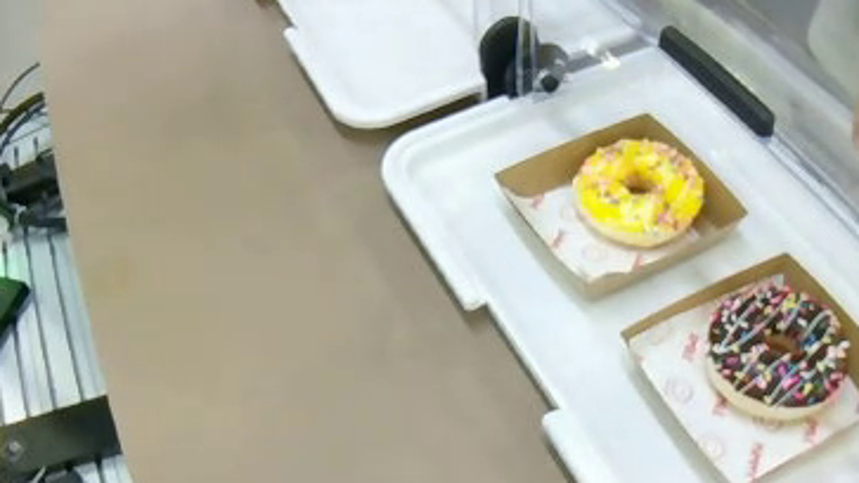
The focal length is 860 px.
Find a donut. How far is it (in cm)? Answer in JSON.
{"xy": [640, 190], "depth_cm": 63.2}
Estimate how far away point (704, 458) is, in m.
0.516
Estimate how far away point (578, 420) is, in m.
0.534
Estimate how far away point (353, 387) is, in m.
0.575
